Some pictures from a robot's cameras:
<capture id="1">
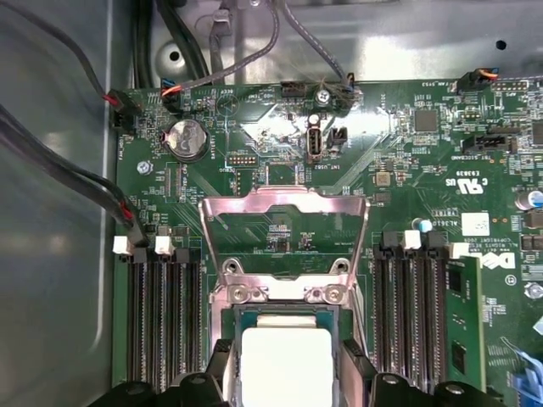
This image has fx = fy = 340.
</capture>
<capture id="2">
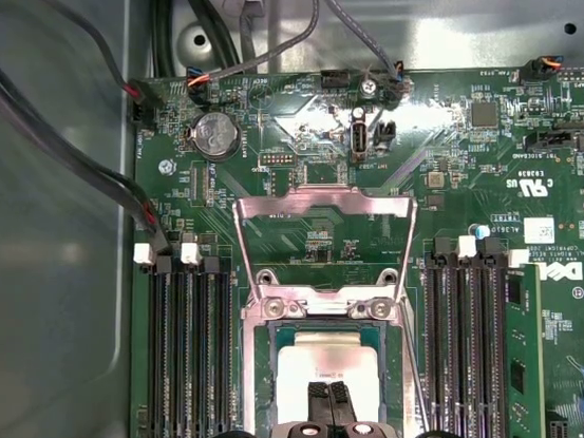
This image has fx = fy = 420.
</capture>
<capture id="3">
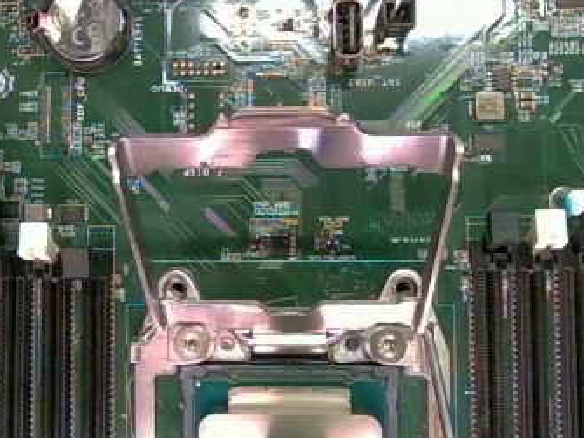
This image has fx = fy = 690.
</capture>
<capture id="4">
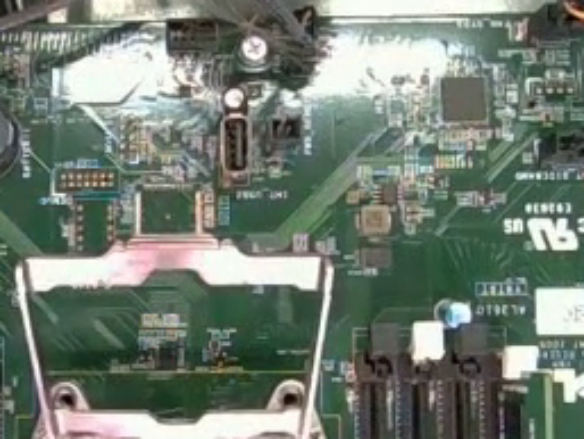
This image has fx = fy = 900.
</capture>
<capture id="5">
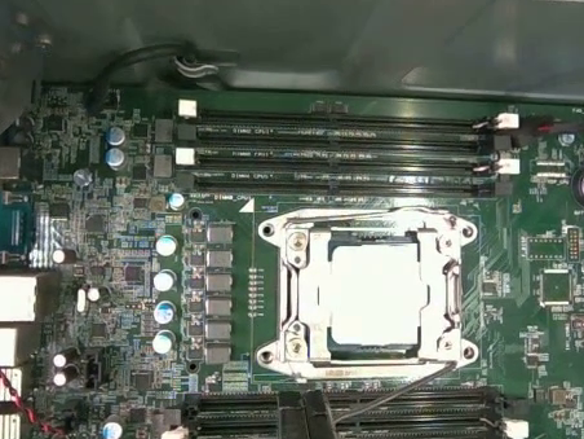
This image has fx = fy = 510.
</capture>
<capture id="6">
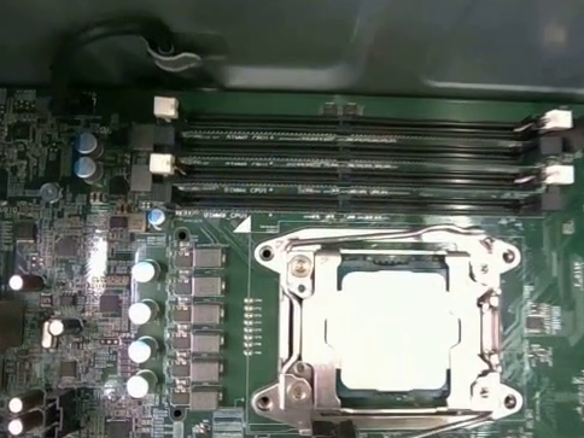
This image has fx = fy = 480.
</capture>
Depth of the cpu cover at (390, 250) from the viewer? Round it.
18 centimetres.
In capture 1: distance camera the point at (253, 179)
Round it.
17 centimetres.
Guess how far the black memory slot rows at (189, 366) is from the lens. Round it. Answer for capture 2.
19 centimetres.
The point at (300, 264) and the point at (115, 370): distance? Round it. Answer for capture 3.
5 centimetres.
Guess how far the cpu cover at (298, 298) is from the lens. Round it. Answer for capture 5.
23 centimetres.
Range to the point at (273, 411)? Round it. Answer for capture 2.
18 centimetres.
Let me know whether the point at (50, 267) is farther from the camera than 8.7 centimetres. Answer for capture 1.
Yes.
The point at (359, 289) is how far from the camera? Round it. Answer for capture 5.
23 centimetres.
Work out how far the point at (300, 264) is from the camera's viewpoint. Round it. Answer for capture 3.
17 centimetres.
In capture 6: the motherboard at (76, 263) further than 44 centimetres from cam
No.
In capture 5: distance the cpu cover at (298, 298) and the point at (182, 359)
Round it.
6 centimetres.
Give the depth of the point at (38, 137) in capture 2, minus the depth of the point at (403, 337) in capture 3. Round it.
-5 centimetres.
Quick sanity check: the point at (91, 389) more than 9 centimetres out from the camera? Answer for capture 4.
Yes.
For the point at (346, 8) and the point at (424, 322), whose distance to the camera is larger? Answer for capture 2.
The point at (346, 8).
